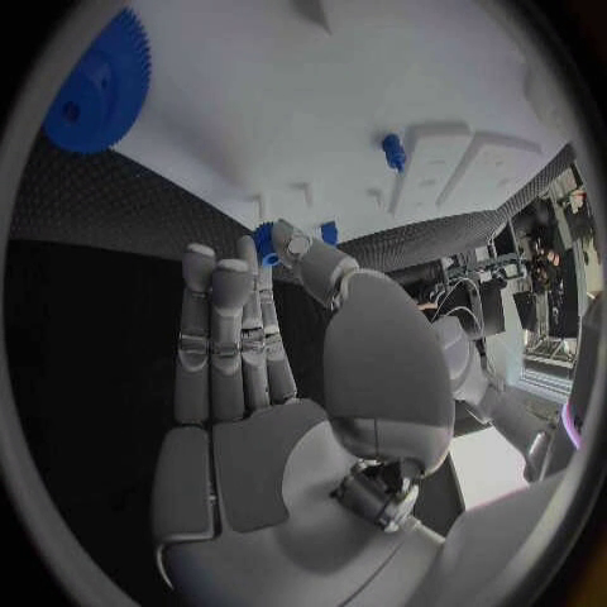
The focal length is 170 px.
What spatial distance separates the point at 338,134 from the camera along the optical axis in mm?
87

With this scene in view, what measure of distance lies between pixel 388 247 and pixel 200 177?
35.2 cm

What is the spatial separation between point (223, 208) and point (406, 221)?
0.799ft

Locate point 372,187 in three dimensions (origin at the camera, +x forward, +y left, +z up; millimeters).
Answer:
(140, -70, 88)

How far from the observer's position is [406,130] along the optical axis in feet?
0.260

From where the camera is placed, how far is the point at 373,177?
0.127m

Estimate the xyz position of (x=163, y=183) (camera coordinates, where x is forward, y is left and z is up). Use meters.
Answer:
(0.089, 0.098, 0.069)

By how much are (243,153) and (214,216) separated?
0.075m

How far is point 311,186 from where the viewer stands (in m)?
0.133

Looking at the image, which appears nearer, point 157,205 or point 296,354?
point 157,205

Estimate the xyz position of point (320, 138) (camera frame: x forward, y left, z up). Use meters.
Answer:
(0.089, -0.014, 0.084)

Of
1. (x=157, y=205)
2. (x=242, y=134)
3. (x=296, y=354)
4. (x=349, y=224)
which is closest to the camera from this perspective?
(x=242, y=134)

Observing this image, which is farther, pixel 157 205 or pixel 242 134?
pixel 157 205

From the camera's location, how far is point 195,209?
0.127 meters

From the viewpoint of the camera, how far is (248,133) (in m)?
0.077

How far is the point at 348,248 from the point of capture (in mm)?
305

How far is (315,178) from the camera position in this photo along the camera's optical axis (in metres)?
0.125

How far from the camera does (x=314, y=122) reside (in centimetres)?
7.8

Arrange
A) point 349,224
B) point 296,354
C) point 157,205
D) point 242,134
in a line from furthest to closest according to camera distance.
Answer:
point 296,354 → point 349,224 → point 157,205 → point 242,134

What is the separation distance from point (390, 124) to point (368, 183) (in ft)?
0.194

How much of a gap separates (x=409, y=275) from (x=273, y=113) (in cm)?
147.8

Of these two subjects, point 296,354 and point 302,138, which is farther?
point 296,354
